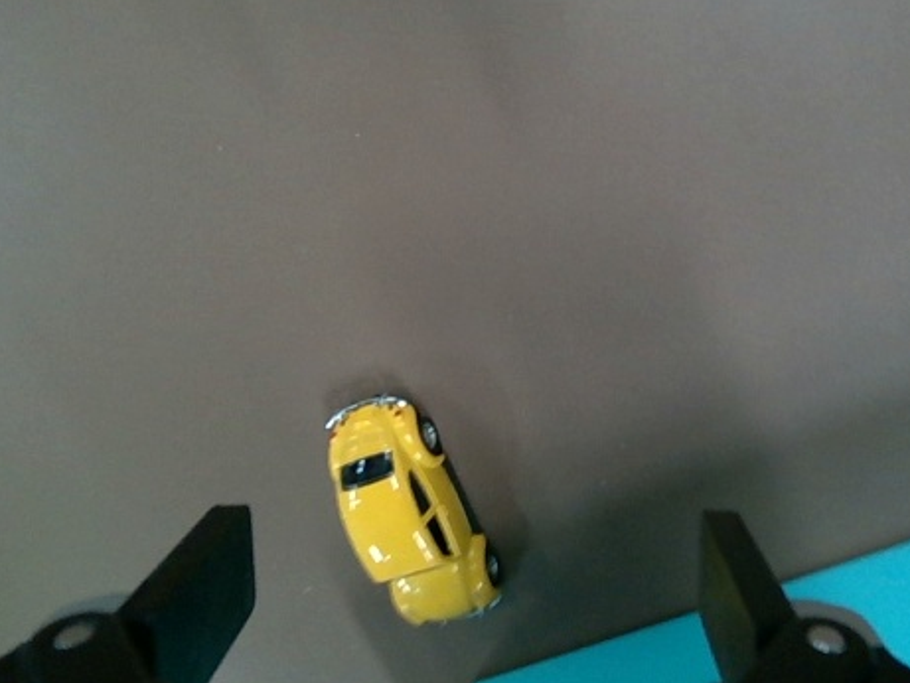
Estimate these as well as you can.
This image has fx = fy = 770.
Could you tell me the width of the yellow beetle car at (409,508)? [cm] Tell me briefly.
The yellow beetle car at (409,508) is roughly 5.1 cm across.

